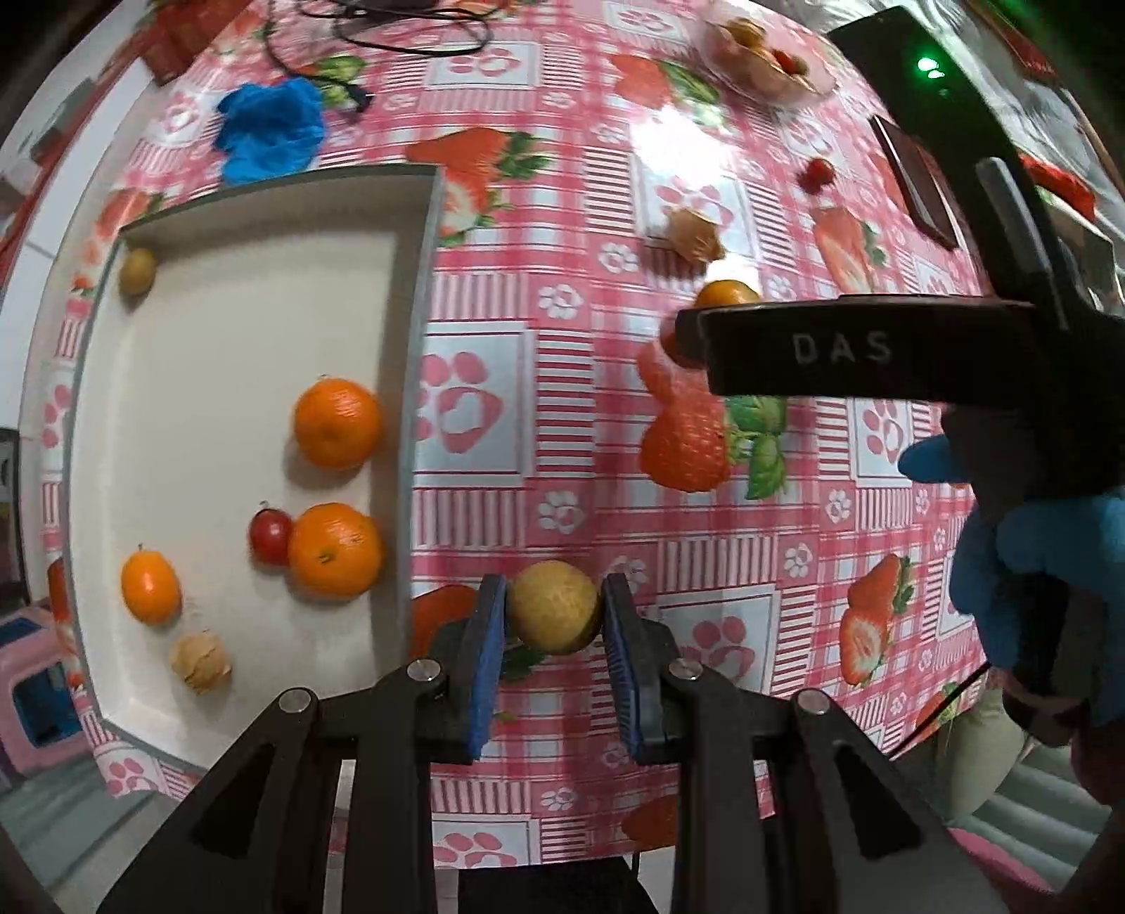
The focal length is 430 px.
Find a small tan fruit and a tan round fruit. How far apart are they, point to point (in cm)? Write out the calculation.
Small tan fruit: at (201, 661), depth: about 13.4 cm
Tan round fruit: at (553, 601), depth: about 10.4 cm
Offset in the image plane: about 16.8 cm
Depth offset = 13.4 - 10.4 = 3.0 cm
Total distance = sqrt(offset in the image plane^2 + depth offset^2) = sqrt(16.8^2 + 3.0^2) = 17.1 cm
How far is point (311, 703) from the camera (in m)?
0.061
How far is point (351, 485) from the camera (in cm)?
16.8
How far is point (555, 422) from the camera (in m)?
0.182
